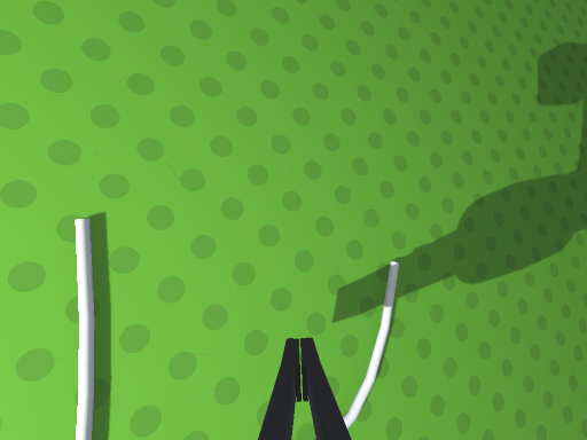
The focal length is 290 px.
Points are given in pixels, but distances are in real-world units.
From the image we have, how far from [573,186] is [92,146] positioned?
19.41 inches

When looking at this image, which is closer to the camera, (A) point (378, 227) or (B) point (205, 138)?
(B) point (205, 138)

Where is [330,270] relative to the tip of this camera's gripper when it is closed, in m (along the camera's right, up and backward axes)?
(0.023, 0.037, -0.050)

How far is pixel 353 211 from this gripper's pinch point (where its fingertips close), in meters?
0.114

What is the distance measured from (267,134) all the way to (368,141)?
8.9 centimetres

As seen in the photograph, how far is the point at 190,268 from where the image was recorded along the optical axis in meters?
0.175

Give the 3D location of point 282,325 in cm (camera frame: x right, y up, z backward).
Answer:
(-0.7, -7.0, -19.0)

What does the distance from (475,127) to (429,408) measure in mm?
267

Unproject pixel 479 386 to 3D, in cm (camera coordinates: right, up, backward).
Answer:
(15.7, -14.1, -24.2)

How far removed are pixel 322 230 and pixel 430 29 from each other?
255 mm

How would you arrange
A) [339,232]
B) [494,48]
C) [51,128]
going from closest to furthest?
[51,128], [339,232], [494,48]

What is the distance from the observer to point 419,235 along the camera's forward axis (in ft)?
0.808

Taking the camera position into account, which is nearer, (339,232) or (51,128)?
(51,128)

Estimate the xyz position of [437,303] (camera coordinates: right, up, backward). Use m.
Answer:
(0.121, -0.070, -0.241)

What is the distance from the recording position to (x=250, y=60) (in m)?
0.215

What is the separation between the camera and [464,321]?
0.816 ft

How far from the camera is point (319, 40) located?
242 mm

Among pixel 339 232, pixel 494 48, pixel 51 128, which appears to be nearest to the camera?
pixel 51 128

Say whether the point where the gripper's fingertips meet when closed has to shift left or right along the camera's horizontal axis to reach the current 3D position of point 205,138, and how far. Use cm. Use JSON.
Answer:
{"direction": "left", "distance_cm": 6.3}

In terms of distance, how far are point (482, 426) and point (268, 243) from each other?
0.234m

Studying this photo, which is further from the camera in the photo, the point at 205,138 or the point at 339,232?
the point at 339,232

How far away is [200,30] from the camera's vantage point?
20.4 centimetres

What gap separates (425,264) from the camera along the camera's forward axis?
244 millimetres

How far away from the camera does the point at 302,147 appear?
21.9cm

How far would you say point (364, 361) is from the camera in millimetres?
207

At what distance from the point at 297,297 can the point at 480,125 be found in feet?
0.885
